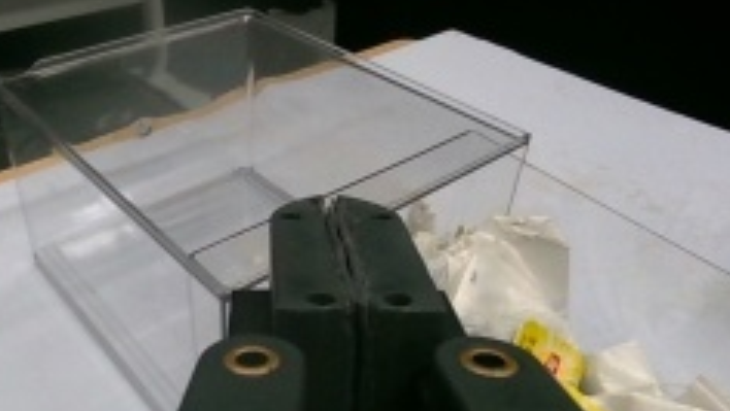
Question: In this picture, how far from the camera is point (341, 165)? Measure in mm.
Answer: about 370 millimetres

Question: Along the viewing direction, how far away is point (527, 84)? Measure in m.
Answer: about 0.603 metres

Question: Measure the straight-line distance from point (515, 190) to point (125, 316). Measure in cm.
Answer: about 17.1 centimetres

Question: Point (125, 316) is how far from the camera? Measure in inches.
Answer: about 10.5 inches

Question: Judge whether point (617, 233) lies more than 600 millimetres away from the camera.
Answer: no

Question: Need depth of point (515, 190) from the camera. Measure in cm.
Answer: about 29.5 centimetres

